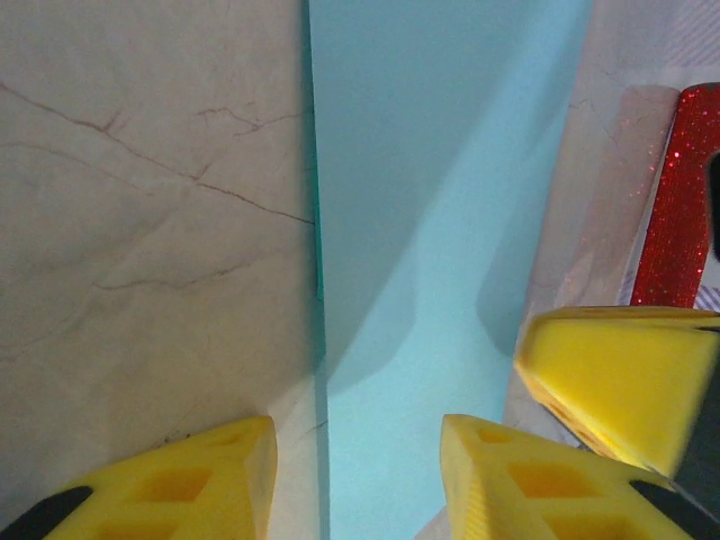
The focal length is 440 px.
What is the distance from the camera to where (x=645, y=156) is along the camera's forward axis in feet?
0.944

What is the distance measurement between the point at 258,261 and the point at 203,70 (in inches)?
1.31

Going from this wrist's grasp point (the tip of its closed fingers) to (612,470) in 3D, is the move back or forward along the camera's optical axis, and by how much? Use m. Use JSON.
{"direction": "back", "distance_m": 0.027}

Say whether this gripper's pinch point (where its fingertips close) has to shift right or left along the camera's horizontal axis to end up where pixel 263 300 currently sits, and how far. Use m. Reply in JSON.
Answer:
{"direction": "left", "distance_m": 0.018}

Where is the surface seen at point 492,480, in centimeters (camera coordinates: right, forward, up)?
(2.0, 6.4, -3.1)

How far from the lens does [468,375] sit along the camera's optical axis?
164 mm

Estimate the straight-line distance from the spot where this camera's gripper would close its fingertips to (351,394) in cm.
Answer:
2.1

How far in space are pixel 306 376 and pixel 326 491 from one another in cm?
3.8

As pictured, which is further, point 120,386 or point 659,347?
point 659,347

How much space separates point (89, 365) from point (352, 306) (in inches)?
2.23

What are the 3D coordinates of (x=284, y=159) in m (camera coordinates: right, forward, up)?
(-0.013, 0.082, 0.021)

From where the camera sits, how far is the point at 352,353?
11.0cm

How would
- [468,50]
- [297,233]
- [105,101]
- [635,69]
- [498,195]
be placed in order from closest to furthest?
[105,101] < [297,233] < [468,50] < [498,195] < [635,69]

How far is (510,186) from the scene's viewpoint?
15.3 centimetres

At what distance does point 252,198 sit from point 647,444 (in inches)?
4.02

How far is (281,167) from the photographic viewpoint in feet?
0.268

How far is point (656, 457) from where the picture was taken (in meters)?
0.098

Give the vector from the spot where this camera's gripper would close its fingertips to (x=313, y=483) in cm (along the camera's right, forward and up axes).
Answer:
(-1.1, 1.9, -1.9)

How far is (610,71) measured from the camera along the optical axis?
0.201m

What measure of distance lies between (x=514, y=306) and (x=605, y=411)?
3.10 inches

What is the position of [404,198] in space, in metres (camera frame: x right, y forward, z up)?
(0.013, 0.111, 0.018)

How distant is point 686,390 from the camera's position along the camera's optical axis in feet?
0.320

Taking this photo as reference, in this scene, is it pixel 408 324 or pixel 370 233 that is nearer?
pixel 370 233

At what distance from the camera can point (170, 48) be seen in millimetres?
63

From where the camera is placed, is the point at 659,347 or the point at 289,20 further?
the point at 659,347

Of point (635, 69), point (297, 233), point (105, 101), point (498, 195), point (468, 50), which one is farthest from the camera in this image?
point (635, 69)

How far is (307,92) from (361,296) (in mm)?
48
